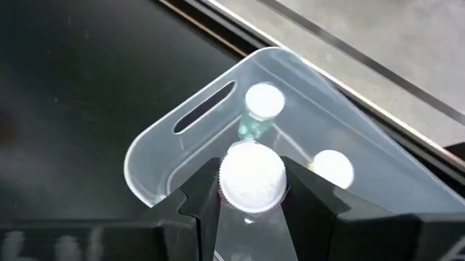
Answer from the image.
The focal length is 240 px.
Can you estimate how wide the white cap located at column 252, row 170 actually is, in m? Approx. 0.025 meters.
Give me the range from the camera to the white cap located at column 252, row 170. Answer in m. Approx. 0.085 meters.
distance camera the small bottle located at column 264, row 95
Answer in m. Approx. 0.168 meters.
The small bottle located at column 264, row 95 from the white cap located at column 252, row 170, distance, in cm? Approx. 9.2 centimeters.
